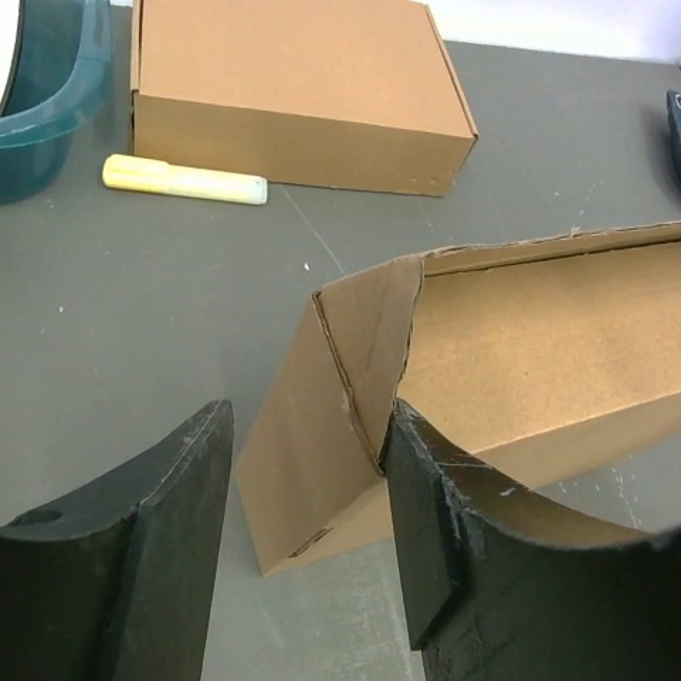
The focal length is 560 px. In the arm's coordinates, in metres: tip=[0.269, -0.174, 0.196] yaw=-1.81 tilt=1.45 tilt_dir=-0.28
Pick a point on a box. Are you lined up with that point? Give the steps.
Box: pixel (328, 92)
Going straight down, the gripper lands at: (224, 553)
Error right in the picture ≈ 0.043 m
Error up in the picture ≈ 0.314 m
Picture right, in the arm's axes = (cos(yaw), sin(yaw)) = (cos(-1.81), sin(-1.81)) = (-0.237, -0.972)
Picture up, in the arm's axes = (-sin(yaw), cos(yaw)) = (0.972, -0.237)
Move = error right × picture right + error up × picture up = 0.043 × (-0.237, -0.972) + 0.314 × (0.972, -0.237) = (0.295, -0.116) m
New position = tip + move = (0.269, -0.174) + (0.295, -0.116) = (0.564, -0.290) m
Distance to move = √(0.295² + (-0.116)²) = 0.317 m
Lined up (within 0.02 m)? 0.317 ≥ 0.02, so no
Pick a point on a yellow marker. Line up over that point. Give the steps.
Yellow marker: pixel (132, 173)
Going straight down, the gripper lands at: (224, 553)
Error right in the picture ≈ -0.088 m
Error up in the picture ≈ 0.245 m
Picture right, in the arm's axes = (cos(yaw), sin(yaw)) = (cos(-1.81), sin(-1.81)) = (-0.237, -0.972)
Picture up, in the arm's axes = (-sin(yaw), cos(yaw)) = (0.972, -0.237)
Move = error right × picture right + error up × picture up = -0.088 × (-0.237, -0.972) + 0.245 × (0.972, -0.237) = (0.259, 0.027) m
New position = tip + move = (0.269, -0.174) + (0.259, 0.027) = (0.528, -0.147) m
Distance to move = √(0.259² + 0.027²) = 0.260 m
Lined up already (within 0.02 m)? 0.260 ≥ 0.02, so no
